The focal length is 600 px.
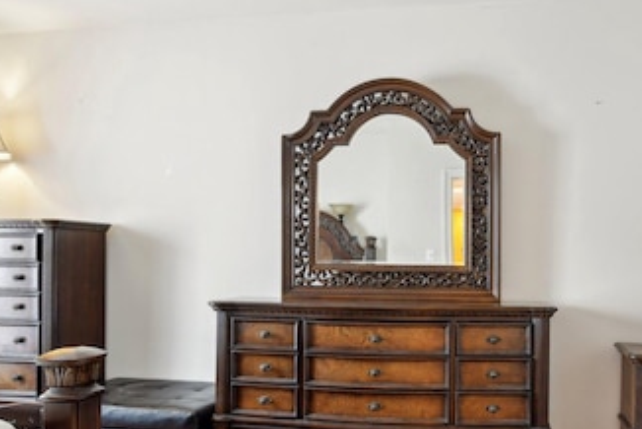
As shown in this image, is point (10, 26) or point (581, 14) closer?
point (581, 14)

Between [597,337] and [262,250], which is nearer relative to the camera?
[597,337]

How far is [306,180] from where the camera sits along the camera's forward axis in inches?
136

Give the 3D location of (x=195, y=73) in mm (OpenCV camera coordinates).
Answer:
(-711, -830, 3853)

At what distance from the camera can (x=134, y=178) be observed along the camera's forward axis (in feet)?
12.9

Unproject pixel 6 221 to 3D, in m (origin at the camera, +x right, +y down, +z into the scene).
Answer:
(-1.62, 0.05, 3.53)

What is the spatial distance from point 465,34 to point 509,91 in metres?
0.40

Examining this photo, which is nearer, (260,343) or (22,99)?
(260,343)

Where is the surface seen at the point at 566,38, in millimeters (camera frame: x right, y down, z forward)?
(1320, -947, 3109)

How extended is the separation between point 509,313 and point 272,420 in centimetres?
128

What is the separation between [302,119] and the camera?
3593 millimetres

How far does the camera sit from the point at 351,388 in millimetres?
2878

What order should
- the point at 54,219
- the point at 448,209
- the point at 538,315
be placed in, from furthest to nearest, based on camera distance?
the point at 54,219 → the point at 448,209 → the point at 538,315

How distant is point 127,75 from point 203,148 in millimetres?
690

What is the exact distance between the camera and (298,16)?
3.65 metres

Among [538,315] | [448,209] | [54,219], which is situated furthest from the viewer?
[54,219]

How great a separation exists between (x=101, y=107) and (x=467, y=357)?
274 centimetres

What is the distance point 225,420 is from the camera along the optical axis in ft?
10.0

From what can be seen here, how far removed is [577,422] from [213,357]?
213 cm

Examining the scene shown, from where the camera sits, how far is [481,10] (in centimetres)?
327

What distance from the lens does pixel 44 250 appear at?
3498mm

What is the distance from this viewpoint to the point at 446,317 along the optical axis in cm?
277

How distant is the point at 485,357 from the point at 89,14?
3.03m
